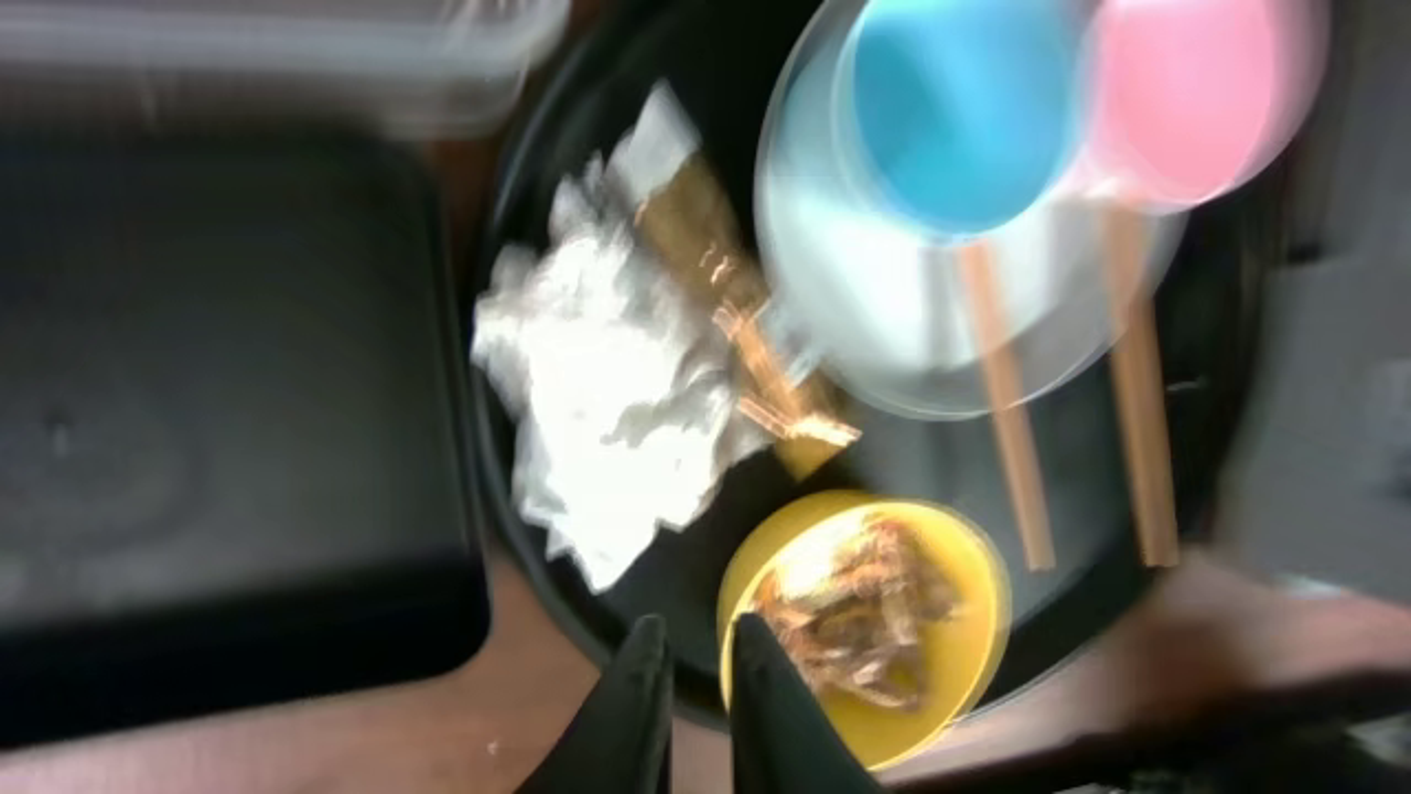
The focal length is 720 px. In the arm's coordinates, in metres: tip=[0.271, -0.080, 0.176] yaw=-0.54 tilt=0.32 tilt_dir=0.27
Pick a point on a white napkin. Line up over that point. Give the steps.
White napkin: pixel (607, 409)
Spot straight below the gripper: (600, 392)
Offset right in the picture ~ 0.003 m
Offset up in the picture ~ -0.007 m
Picture right, in the arm's axes = (cos(yaw), sin(yaw)) = (cos(-0.54), sin(-0.54)) = (0.858, -0.514)
Picture up, in the arm's axes = (-sin(yaw), cos(yaw)) = (0.514, 0.858)
Move = offset right * picture right + offset up * picture up = 0.003 * (0.858, -0.514) + (-0.007) * (0.514, 0.858) = (-0.001, -0.008) m
Goal = tip + move = (0.271, -0.080) + (-0.001, -0.008) = (0.270, -0.088) m
Length of the move = sqrt((-0.001)**2 + (-0.008)**2) = 0.008 m
Lined up before the move (within 0.02 m)? 0.008 < 0.02, so yes
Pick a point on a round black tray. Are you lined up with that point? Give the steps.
Round black tray: pixel (916, 462)
Spot straight below the gripper: (600, 392)
Offset right in the picture ~ 0.144 m
Offset up in the picture ~ -0.046 m
Picture right, in the arm's axes = (cos(yaw), sin(yaw)) = (cos(-0.54), sin(-0.54)) = (0.858, -0.514)
Picture up, in the arm's axes = (-sin(yaw), cos(yaw)) = (0.514, 0.858)
Move = offset right * picture right + offset up * picture up = 0.144 * (0.858, -0.514) + (-0.046) * (0.514, 0.858) = (0.100, -0.113) m
Goal = tip + move = (0.271, -0.080) + (0.100, -0.113) = (0.371, -0.193) m
Length of the move = sqrt(0.100**2 + (-0.113)**2) = 0.151 m
Lined up (within 0.02 m)? 0.151 >= 0.02, so no
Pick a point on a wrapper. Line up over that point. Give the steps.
Wrapper: pixel (739, 309)
Spot straight below the gripper: (600, 392)
Offset right in the picture ~ 0.048 m
Offset up in the picture ~ 0.029 m
Picture right, in the arm's axes = (cos(yaw), sin(yaw)) = (cos(-0.54), sin(-0.54)) = (0.858, -0.514)
Picture up, in the arm's axes = (-sin(yaw), cos(yaw)) = (0.514, 0.858)
Move = offset right * picture right + offset up * picture up = 0.048 * (0.858, -0.514) + 0.029 * (0.514, 0.858) = (0.056, 0.000) m
Goal = tip + move = (0.271, -0.080) + (0.056, 0.000) = (0.327, -0.080) m
Length of the move = sqrt(0.056**2 + 0.000**2) = 0.056 m
Lined up before the move (within 0.02 m)? 0.056 >= 0.02, so no
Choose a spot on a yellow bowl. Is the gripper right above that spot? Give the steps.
Yellow bowl: pixel (869, 618)
Spot straight below the gripper: (600, 392)
Offset right in the picture ~ 0.114 m
Offset up in the picture ~ -0.107 m
Picture right, in the arm's axes = (cos(yaw), sin(yaw)) = (cos(-0.54), sin(-0.54)) = (0.858, -0.514)
Picture up, in the arm's axes = (-sin(yaw), cos(yaw)) = (0.514, 0.858)
Move = offset right * picture right + offset up * picture up = 0.114 * (0.858, -0.514) + (-0.107) * (0.514, 0.858) = (0.043, -0.150) m
Goal = tip + move = (0.271, -0.080) + (0.043, -0.150) = (0.314, -0.230) m
Length of the move = sqrt(0.043**2 + (-0.150)**2) = 0.156 m
Lined up (within 0.02 m)? 0.156 >= 0.02, so no
